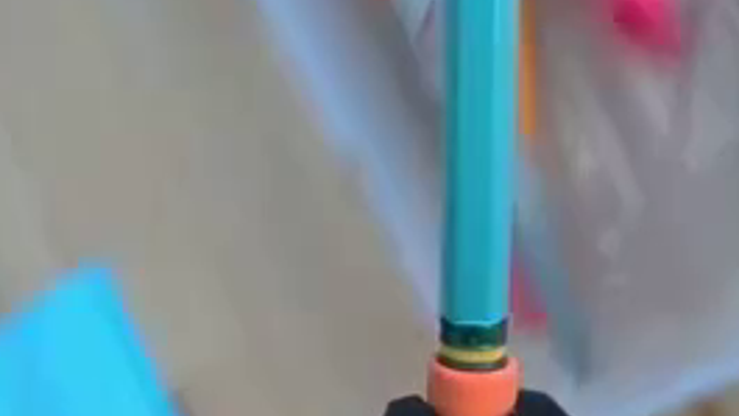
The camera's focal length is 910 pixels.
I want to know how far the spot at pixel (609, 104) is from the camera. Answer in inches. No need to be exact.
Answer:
Depth: 8in.
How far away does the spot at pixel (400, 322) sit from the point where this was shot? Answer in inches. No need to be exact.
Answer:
8in.
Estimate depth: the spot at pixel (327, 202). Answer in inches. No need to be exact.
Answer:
Roughly 9in.
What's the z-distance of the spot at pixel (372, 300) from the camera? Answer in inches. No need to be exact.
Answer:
I'd say 8in.
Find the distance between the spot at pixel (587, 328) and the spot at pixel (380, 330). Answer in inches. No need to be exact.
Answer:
Just about 2in.
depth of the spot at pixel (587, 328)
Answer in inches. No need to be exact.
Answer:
8in.
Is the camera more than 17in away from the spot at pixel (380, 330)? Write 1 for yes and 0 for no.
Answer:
0
